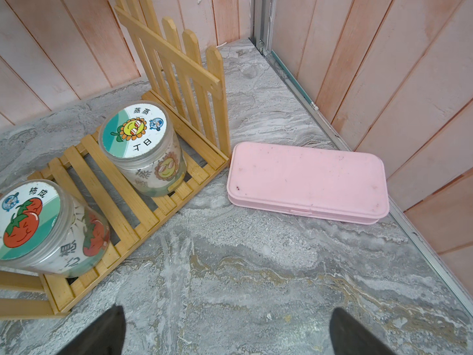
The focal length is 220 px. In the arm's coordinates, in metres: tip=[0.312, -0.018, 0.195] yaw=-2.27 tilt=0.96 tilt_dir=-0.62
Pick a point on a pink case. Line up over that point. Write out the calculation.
Pink case: pixel (307, 181)
Spot straight below the gripper: (245, 320)
Error right in the picture ≈ 0.089 m
Error up in the picture ≈ 0.152 m
Picture right, in the arm's axes = (cos(yaw), sin(yaw)) = (cos(-2.27), sin(-2.27)) = (-0.644, -0.765)
Picture up, in the arm's axes = (-sin(yaw), cos(yaw)) = (0.765, -0.644)
Move = error right * picture right + error up * picture up = 0.089 * (-0.644, -0.765) + 0.152 * (0.765, -0.644) = (0.059, -0.166) m
Target = tip + move = (0.312, -0.018) + (0.059, -0.166) = (0.371, -0.184) m
Distance to move = sqrt(0.059^2 + (-0.166)^2) = 0.176 m
Lined up before moving (within 0.02 m)? 0.176 >= 0.02, so no
